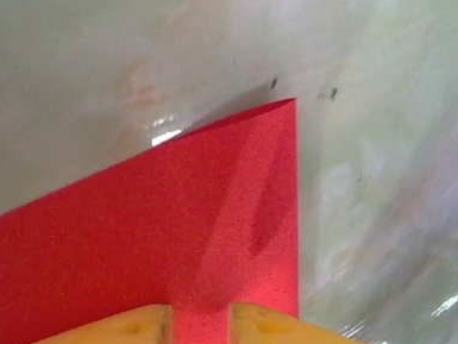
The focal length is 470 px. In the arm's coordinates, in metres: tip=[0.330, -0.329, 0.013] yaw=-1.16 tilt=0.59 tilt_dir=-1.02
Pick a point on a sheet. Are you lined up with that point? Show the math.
Sheet: pixel (111, 245)
Going straight down, the gripper lands at: (198, 295)
Error right in the picture ≈ -0.018 m
Error up in the picture ≈ 0.021 m
Picture right, in the arm's axes = (cos(yaw), sin(yaw)) = (cos(-1.16), sin(-1.16)) = (0.399, -0.917)
Picture up, in the arm's axes = (-sin(yaw), cos(yaw)) = (0.917, 0.399)
Move = error right × picture right + error up × picture up = -0.018 × (0.399, -0.917) + 0.021 × (0.917, 0.399) = (0.012, 0.025) m
Goal = tip + move = (0.330, -0.329) + (0.012, 0.025) = (0.342, -0.304) m
Distance to move = √(0.012² + 0.025²) = 0.028 m
Lined up (within 0.02 m)? 0.028 ≥ 0.02, so no
